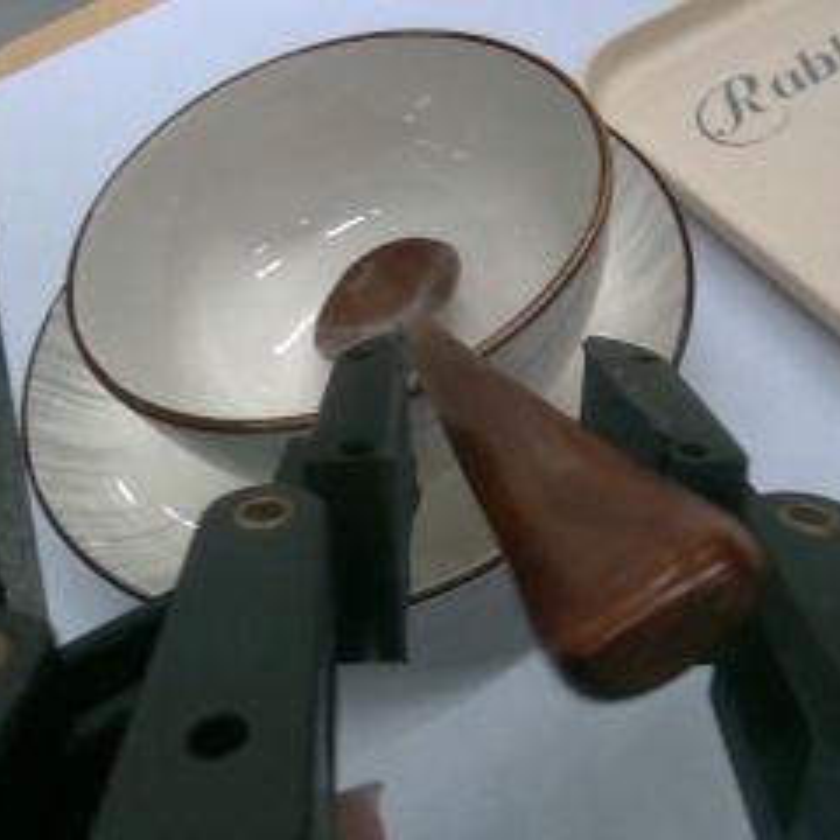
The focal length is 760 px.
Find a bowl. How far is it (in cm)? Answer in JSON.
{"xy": [397, 134], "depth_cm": 19.7}
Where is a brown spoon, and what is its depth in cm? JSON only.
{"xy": [628, 621], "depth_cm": 6.7}
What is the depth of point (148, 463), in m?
0.203
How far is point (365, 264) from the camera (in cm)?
20.3
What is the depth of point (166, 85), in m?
0.347
